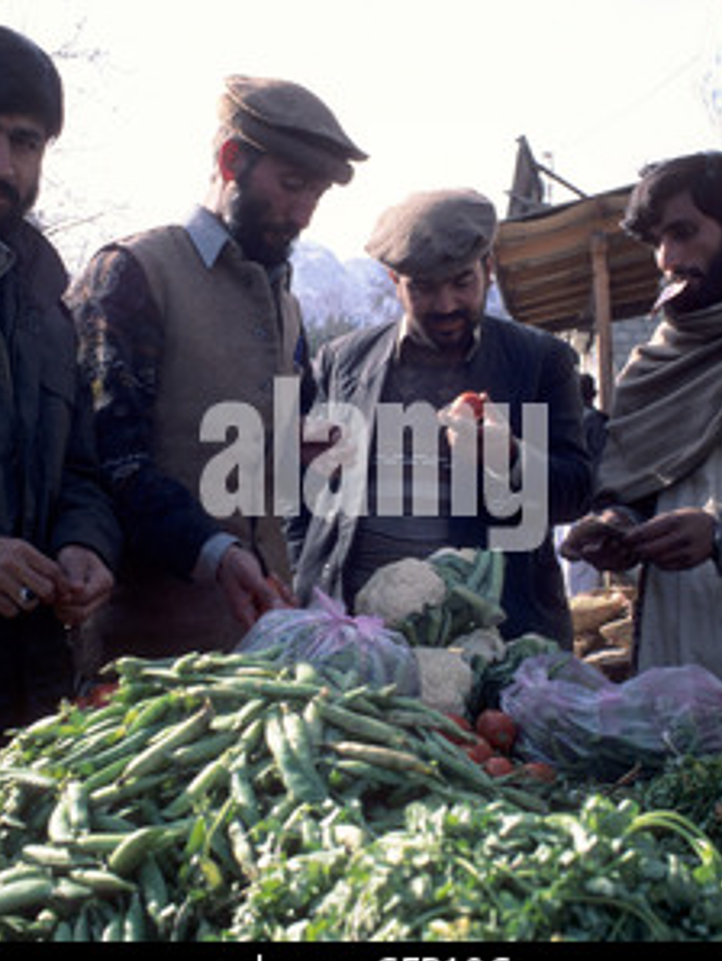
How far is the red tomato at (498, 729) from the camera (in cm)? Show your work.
Edges: (477, 716), (516, 743)
Real size ≈ 10.2 cm
Size in pixels = √((516 − 477)² + (743 − 716)²) = 47 px
Focal length ≈ 1020 px
Distance = focal length × real size ÷ size in pixels = 1020 × 10.2 ÷ 47 = 221.4 cm
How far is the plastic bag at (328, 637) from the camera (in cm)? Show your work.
Edges: (239, 643), (419, 689)
Real size ≈ 41.3 cm
Size in pixels = √((419 − 239)² + (689 − 643)²) = 186 px
Distance = focal length × real size ÷ size in pixels = 1020 × 41.3 ÷ 186 = 226.5 cm
